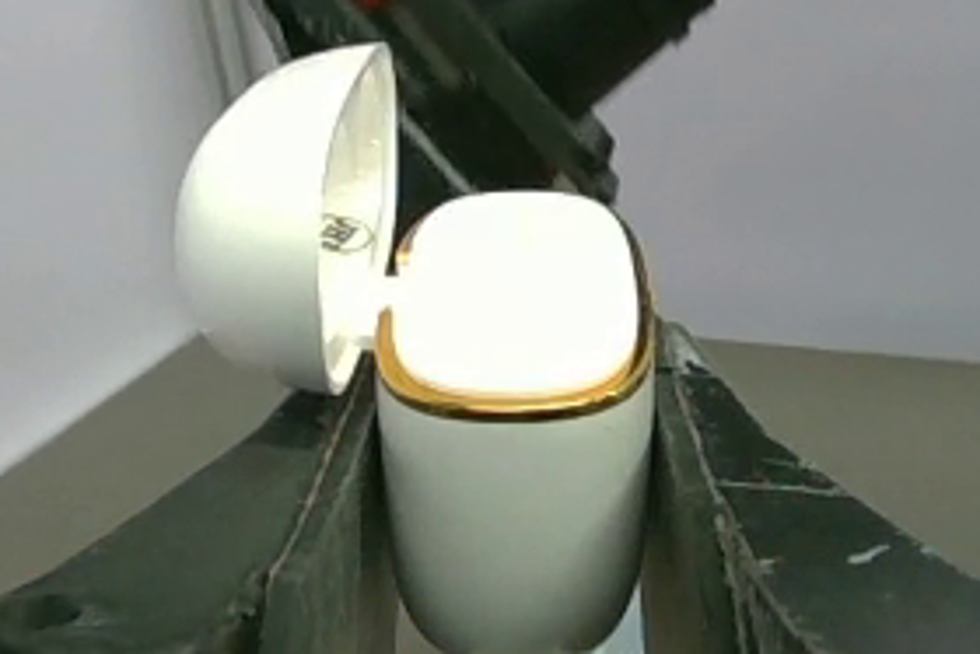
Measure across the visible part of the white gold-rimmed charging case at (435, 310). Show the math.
Real size ≈ 5.3 cm
Endpoints: (266, 79), (633, 578)
Size in the image = √((633 - 266)² + (578 - 79)²) = 619 px
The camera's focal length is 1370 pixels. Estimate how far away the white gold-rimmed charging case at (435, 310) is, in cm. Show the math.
Distance = focal length · real size / size in the image = 1370 · 5.3 / 619 = 11.7 cm
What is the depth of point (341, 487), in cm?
9.8
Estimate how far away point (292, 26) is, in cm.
32.4
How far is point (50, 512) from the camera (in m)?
0.774
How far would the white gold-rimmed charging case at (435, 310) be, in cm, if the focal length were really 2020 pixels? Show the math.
Distance = focal length · real size / size in the image = 2020 · 5.3 / 619 = 17.3 cm
